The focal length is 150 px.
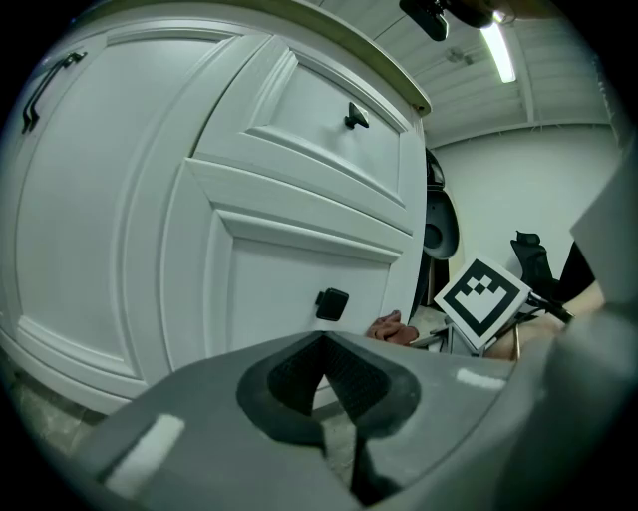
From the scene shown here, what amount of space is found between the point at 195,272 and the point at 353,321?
17.2cm

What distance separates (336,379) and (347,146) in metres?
0.229

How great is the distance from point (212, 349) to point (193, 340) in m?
0.017

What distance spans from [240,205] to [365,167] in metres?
0.155

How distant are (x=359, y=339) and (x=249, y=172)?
14.6 cm

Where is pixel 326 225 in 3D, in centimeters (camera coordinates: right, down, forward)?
(0.6, -2.9, 13.7)

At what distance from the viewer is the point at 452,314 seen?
0.344ft

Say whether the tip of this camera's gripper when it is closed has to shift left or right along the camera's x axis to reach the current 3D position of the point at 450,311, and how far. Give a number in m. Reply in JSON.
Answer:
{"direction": "right", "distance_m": 0.112}

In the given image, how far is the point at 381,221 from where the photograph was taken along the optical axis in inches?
7.18

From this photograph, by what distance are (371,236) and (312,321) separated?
0.116m

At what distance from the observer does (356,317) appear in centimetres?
17.8

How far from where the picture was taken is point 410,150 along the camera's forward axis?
0.217 metres

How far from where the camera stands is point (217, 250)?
0.094 meters

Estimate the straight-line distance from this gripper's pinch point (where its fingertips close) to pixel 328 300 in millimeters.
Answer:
28

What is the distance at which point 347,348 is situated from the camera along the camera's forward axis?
0.263 ft

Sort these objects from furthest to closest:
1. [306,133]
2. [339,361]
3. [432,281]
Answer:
1. [432,281]
2. [306,133]
3. [339,361]

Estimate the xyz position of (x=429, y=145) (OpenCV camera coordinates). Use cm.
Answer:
(187.5, -189.9, 188.4)

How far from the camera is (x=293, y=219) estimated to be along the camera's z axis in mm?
121

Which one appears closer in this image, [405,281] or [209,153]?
[209,153]

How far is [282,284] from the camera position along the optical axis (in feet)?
0.417

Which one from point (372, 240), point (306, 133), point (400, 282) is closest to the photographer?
point (306, 133)

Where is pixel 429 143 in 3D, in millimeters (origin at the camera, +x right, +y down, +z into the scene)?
(1874, -1932, 1870)

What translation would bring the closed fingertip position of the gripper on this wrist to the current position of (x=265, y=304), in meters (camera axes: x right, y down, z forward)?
(-0.054, -0.011, 0.011)

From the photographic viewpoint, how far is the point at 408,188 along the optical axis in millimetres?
215

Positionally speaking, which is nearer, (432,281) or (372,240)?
(372,240)

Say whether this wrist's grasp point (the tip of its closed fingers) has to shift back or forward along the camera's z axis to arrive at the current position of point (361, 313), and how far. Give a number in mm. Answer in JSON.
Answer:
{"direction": "forward", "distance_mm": 72}
